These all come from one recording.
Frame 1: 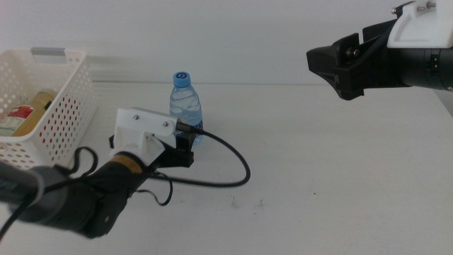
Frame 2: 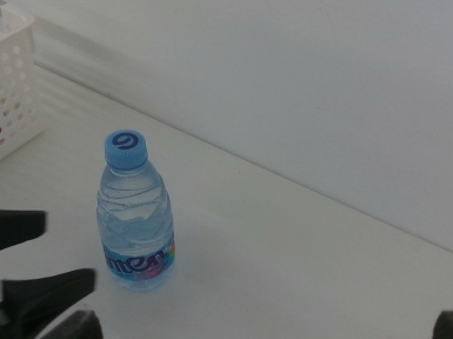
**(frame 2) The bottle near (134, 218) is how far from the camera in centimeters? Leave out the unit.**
43.7

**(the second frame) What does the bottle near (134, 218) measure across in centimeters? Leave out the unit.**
6.1

